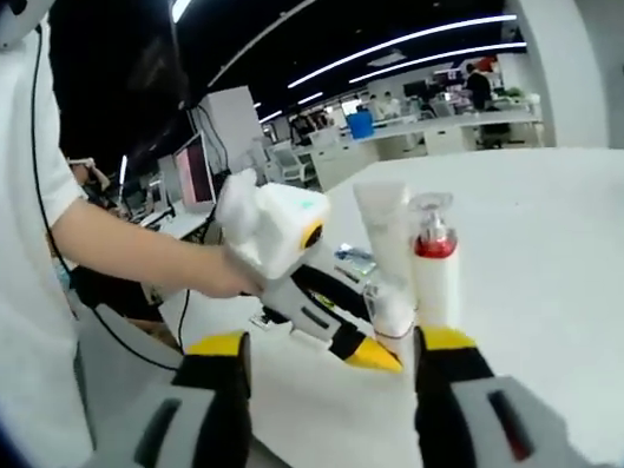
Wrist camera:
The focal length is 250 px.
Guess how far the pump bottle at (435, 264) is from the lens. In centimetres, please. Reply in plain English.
Maybe 19.7 cm.
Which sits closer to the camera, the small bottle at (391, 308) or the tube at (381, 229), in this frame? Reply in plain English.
I'd say the small bottle.
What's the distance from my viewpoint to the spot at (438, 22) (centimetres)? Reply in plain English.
The spot at (438, 22) sits about 261.5 cm away.
